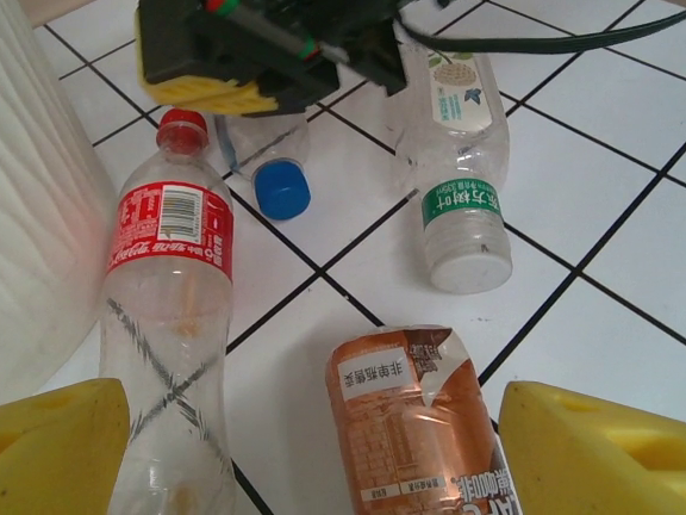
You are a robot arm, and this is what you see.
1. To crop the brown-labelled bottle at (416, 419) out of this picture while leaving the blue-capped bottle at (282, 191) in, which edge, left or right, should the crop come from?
right
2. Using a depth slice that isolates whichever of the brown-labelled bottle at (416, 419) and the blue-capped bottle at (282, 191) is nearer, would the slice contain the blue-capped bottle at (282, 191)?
no
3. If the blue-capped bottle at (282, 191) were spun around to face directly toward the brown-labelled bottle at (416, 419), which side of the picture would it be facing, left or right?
right
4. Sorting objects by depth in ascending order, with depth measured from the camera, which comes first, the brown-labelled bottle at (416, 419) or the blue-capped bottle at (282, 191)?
the brown-labelled bottle
